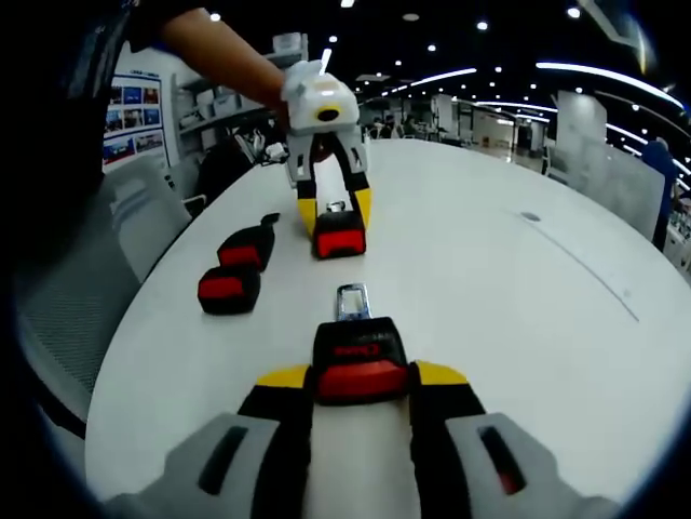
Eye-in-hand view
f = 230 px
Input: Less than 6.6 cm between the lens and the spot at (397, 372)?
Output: no
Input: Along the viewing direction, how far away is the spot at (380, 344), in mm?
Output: 111
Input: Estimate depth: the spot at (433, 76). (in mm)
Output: 4309
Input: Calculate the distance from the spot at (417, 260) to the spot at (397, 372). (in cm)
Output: 13.6
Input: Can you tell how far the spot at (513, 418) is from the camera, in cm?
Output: 8.2
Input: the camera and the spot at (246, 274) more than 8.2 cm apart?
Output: yes
